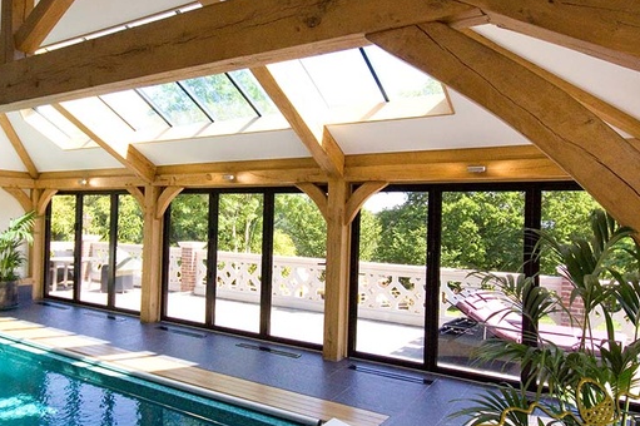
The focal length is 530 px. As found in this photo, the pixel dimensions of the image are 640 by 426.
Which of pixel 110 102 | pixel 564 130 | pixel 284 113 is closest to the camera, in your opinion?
pixel 564 130

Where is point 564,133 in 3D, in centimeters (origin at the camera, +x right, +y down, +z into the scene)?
(104, -34, 231)

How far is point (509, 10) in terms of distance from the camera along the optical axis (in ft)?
7.89

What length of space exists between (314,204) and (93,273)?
516cm

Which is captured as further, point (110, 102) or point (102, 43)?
point (110, 102)

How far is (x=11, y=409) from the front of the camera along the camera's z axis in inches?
197

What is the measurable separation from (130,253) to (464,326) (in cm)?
612

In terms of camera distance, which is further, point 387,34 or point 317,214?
point 317,214

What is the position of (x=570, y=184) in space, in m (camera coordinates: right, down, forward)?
(2.50, -0.29, 5.43)

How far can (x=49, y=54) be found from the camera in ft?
13.2

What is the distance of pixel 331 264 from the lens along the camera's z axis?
258 inches

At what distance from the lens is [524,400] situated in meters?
2.39

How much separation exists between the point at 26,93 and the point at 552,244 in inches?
159

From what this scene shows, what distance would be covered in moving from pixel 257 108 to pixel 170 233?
3323 millimetres

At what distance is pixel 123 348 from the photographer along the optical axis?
667 cm

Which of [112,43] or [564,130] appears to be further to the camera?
[112,43]

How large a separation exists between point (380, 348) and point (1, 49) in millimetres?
5232

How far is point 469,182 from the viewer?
604 cm

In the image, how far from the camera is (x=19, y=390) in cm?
554

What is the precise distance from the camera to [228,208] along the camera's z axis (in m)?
8.10

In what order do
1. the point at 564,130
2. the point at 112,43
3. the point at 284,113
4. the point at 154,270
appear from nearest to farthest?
the point at 564,130, the point at 112,43, the point at 284,113, the point at 154,270

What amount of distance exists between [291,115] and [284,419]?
2931mm

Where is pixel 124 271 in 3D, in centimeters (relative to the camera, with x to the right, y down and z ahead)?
(-361, 107, 951)
